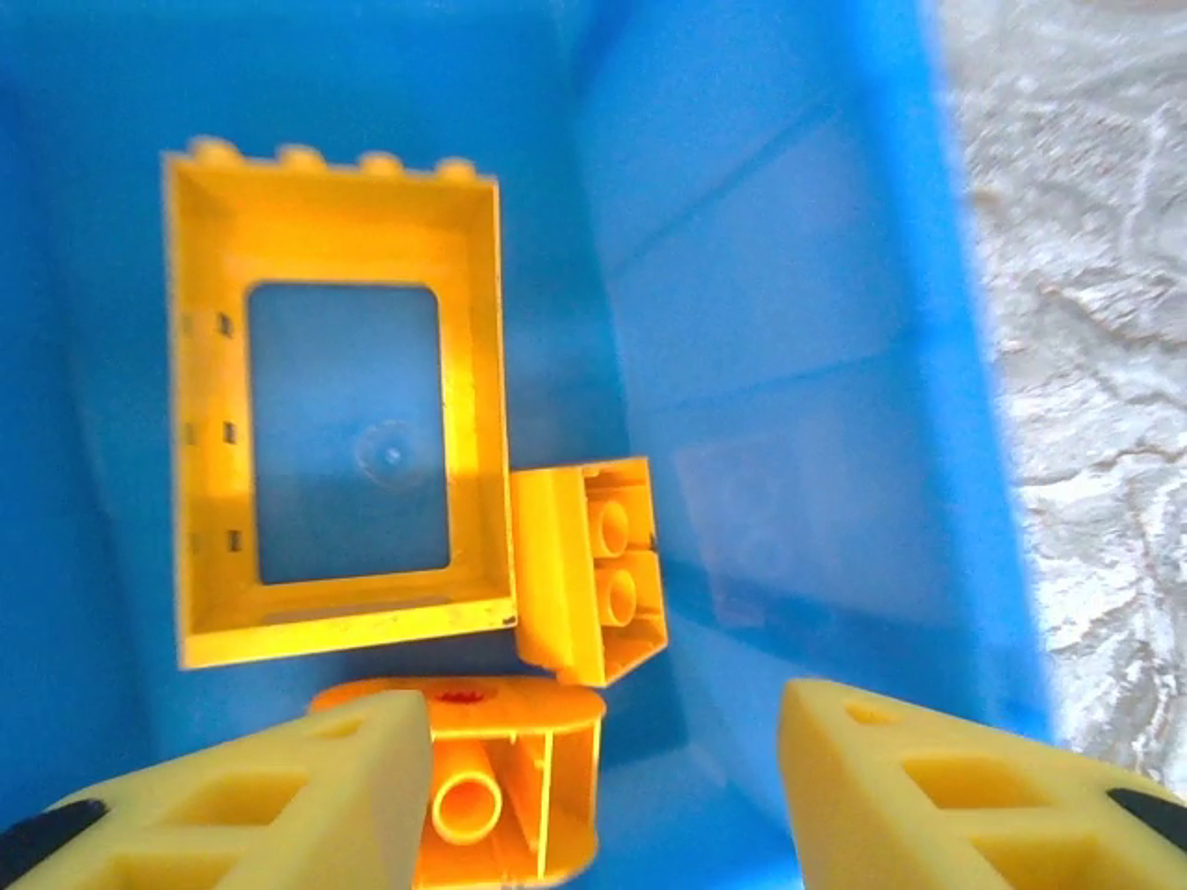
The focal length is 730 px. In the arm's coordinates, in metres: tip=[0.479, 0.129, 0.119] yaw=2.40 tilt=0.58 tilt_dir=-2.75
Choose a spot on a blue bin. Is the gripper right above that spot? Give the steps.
Blue bin: at (735, 279)
Where the gripper would land: (520, 634)
Gap right in the picture ≈ 0.035 m
Gap up in the picture ≈ 0.070 m
Picture right, in the arm's axes = (cos(yaw), sin(yaw)) = (cos(2.40), sin(2.40)) = (-0.737, 0.675)
Picture up, in the arm's axes = (-sin(yaw), cos(yaw)) = (-0.675, -0.737)
Move = gap right · picture right + gap up · picture up = 0.035 · (-0.737, 0.675) + 0.070 · (-0.675, -0.737) = (-0.073, -0.028) m
Target = tip + move = (0.479, 0.129) + (-0.073, -0.028) = (0.406, 0.101) m
Length of the move = √((-0.073)² + (-0.028)²) = 0.078 m
Lined up (within 0.02 m)? 0.078 ≥ 0.02, so no
